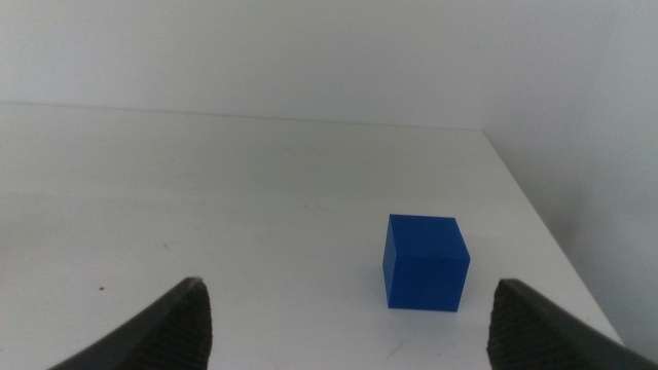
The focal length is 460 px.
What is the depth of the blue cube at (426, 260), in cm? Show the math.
Physical size ≈ 7.0 cm
Edges: (424, 309), (429, 216)
Size in the image = √((429 − 424)² + (309 − 216)²) = 93 px
Depth = focal length × physical size / size in the image = 460 × 7.0 / 93 = 34.6 cm
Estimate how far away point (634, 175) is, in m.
0.53
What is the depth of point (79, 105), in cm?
64.8
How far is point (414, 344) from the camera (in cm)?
31.7
